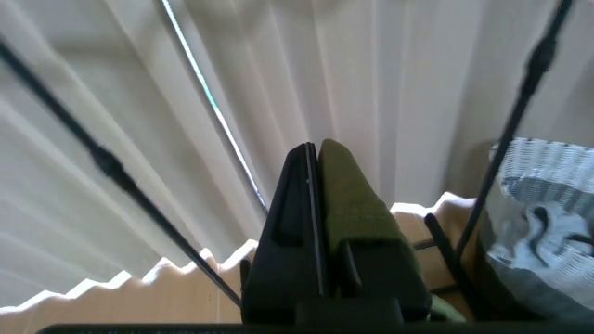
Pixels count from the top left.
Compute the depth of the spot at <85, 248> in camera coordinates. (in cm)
104.2 centimeters.

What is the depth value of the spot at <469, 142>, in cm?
94.7 centimeters.

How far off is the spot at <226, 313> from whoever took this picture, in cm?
110.6 centimeters.

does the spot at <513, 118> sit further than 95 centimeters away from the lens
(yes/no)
No.

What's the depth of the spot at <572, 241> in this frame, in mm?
571 millimeters.

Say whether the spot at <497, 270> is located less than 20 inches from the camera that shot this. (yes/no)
No.

